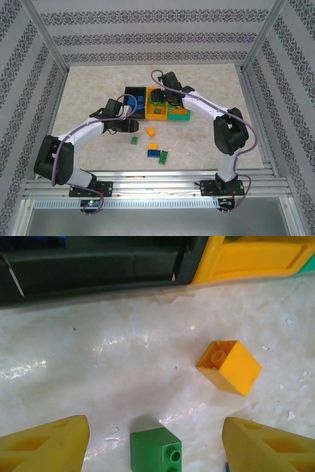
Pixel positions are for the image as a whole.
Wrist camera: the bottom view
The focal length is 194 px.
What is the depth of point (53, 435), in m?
0.07
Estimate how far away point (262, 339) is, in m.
0.21
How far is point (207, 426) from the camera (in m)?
0.19
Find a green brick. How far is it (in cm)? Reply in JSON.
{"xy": [155, 450], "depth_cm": 13.9}
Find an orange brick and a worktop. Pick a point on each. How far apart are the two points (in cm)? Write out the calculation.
Orange brick: at (229, 368), depth ≈ 15.5 cm
Worktop: at (123, 359), depth ≈ 15.3 cm
Gap across the image ≈ 8.4 cm
Depth gap = 15.5 - 15.3 = 0.2 cm
Distance = √(gap across the image² + depth gap²) = √(8.4² + 0.2²) = 8.4 cm
